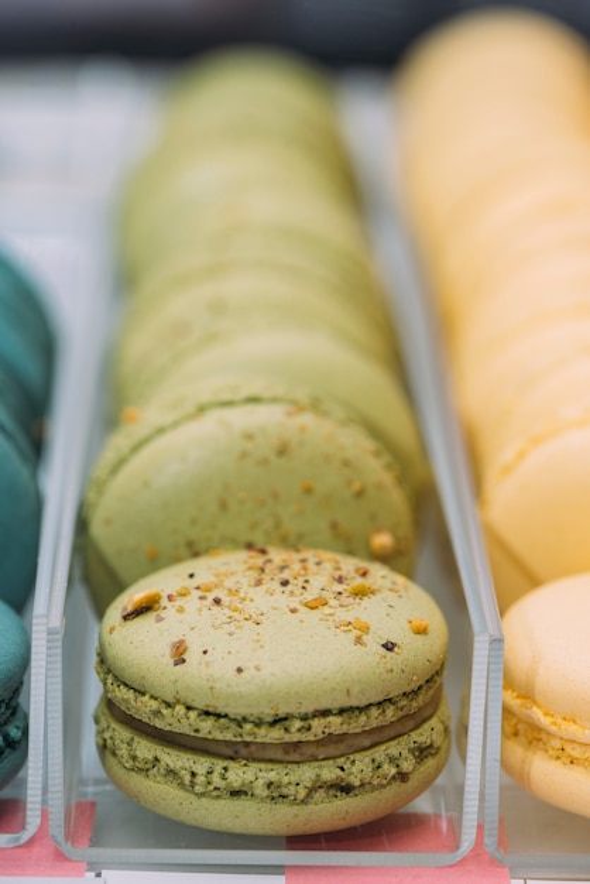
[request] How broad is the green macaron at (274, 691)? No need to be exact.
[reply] 4cm
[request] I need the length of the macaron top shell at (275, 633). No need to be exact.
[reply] 5cm
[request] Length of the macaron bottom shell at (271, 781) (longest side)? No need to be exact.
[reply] 4cm
